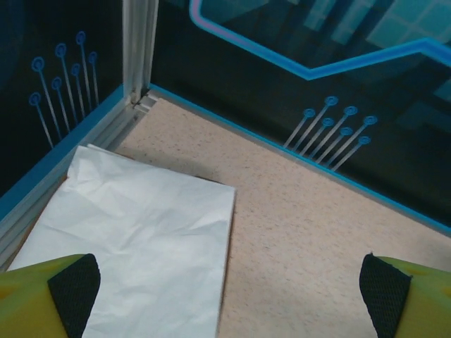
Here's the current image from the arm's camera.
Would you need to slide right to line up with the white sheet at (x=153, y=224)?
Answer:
No.
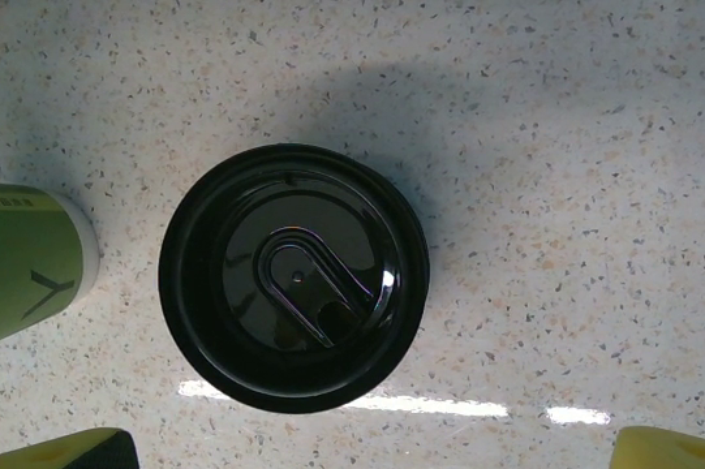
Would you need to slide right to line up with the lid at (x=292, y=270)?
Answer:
No.
